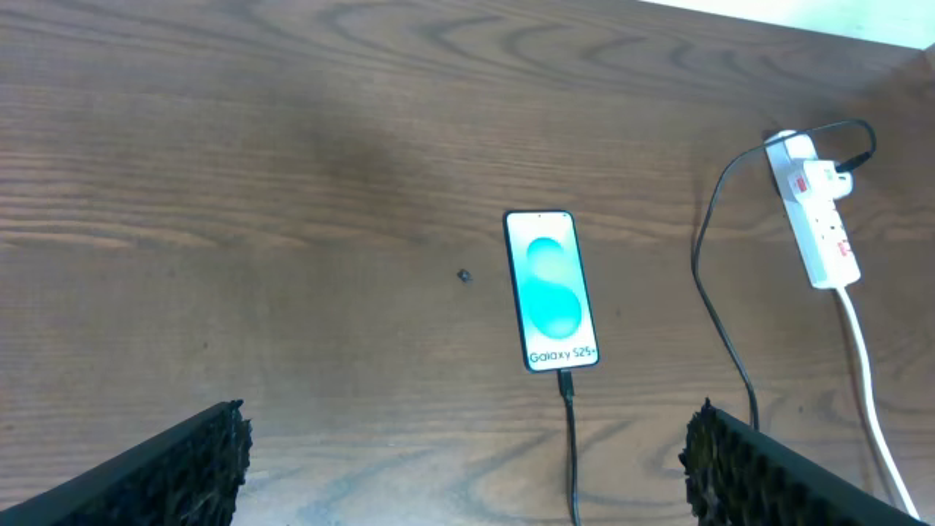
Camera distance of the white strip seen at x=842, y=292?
56.7 centimetres

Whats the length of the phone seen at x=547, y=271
15.7 centimetres

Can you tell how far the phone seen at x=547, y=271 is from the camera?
47.1 centimetres

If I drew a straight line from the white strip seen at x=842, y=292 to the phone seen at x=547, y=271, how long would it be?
38.6 centimetres

